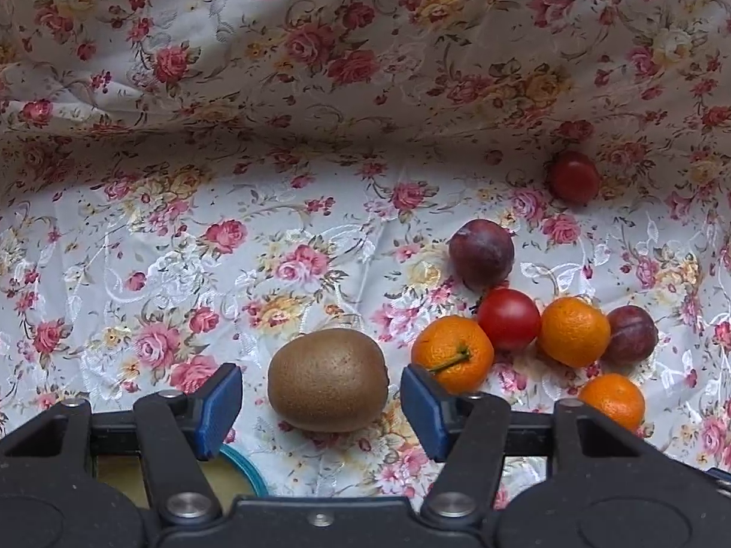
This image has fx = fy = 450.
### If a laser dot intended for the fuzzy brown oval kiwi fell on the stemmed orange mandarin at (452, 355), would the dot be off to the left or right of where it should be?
right

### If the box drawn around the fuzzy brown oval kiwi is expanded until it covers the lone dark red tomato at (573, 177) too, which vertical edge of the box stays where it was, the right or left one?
left

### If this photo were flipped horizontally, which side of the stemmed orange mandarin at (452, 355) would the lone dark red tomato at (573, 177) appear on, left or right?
left

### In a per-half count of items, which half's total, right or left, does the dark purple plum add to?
right

